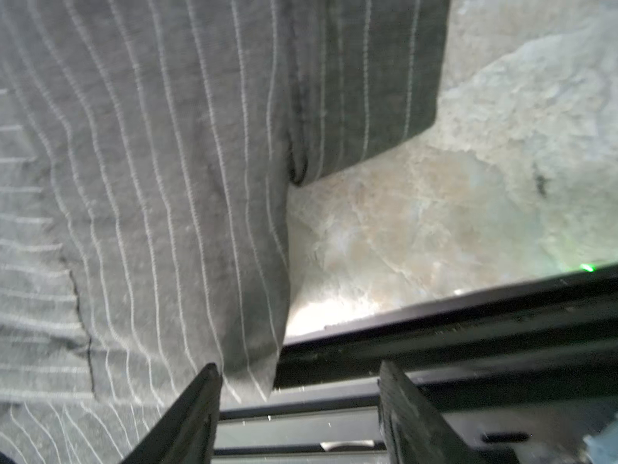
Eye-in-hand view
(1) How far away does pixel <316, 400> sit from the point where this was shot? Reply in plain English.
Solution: In this image, the depth of pixel <316, 400> is roughly 12.3 cm.
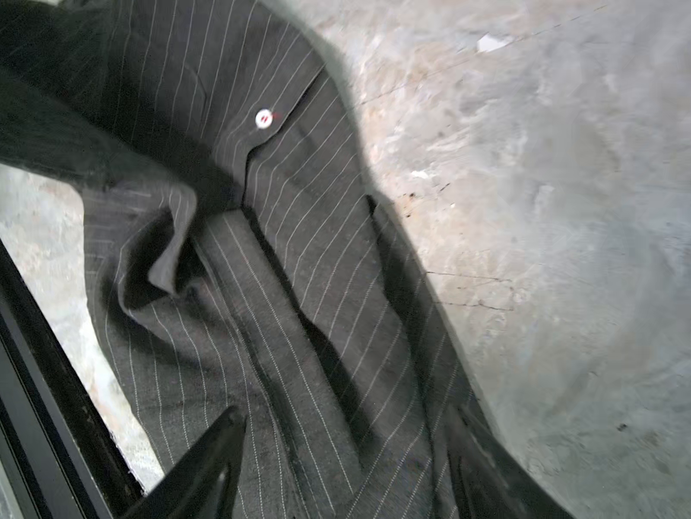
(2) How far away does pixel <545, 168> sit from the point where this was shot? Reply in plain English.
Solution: In this image, the depth of pixel <545, 168> is roughly 19.6 cm.
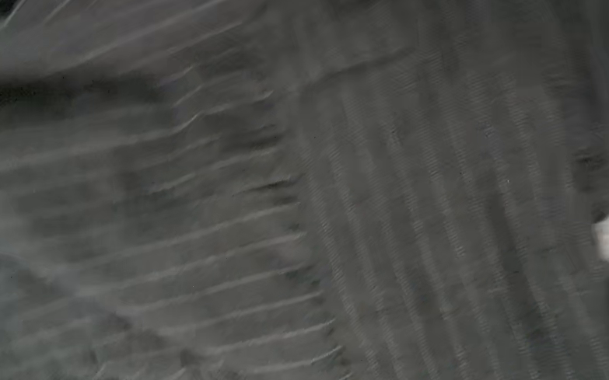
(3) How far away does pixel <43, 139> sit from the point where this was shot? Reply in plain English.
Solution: In this image, the depth of pixel <43, 139> is roughly 24.6 cm.
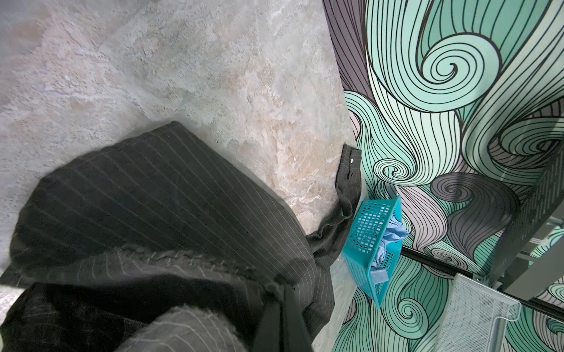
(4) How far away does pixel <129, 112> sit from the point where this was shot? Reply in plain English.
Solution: In this image, the depth of pixel <129, 112> is roughly 18.6 cm.
